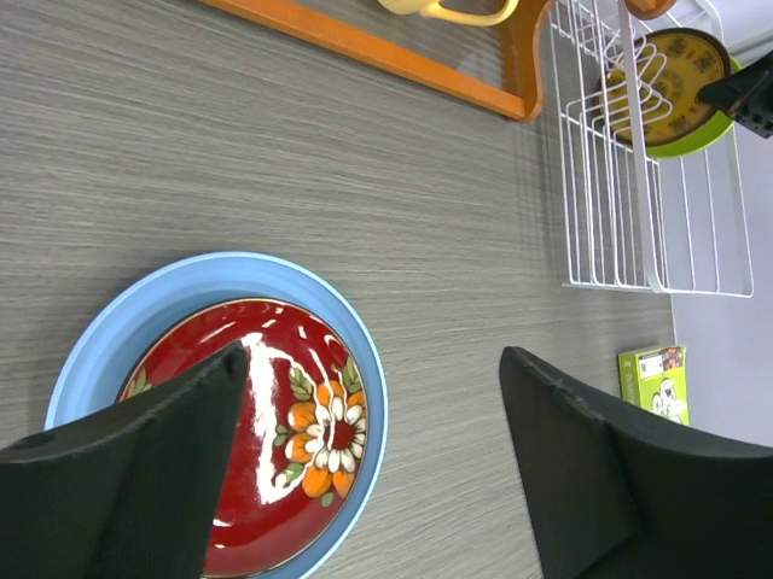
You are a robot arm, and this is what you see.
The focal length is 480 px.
> Going from the dish rack @ 647,235 to the red plate @ 298,443, what are the camera-frame left/right, up/down and forward/back distances?
left by 294mm, down by 147mm, back by 132mm
> Is the blue plate @ 191,284 positioned to the right of the end effector?
no
> The blue plate @ 191,284 is staying where it is; to get the dish rack @ 647,235 there, must it go farther from the camera or closer to it?
closer
